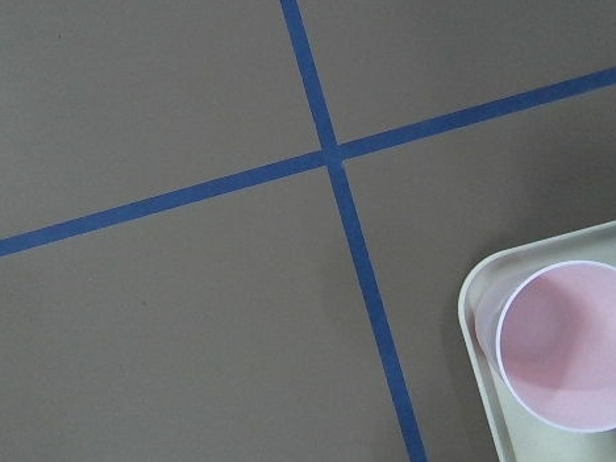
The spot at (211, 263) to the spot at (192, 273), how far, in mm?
13 millimetres

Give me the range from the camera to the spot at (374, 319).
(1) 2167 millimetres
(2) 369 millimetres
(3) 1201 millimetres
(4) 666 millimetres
2

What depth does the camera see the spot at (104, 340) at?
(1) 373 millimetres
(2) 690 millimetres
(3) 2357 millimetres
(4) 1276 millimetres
1

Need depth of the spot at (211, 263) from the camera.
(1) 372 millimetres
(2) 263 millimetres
1

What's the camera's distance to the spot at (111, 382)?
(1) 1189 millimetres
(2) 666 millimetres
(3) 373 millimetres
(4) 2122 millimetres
3

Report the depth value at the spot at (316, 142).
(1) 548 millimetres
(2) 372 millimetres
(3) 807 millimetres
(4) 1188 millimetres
2

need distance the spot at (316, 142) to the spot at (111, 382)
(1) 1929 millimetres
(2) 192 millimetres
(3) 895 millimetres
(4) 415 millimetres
2

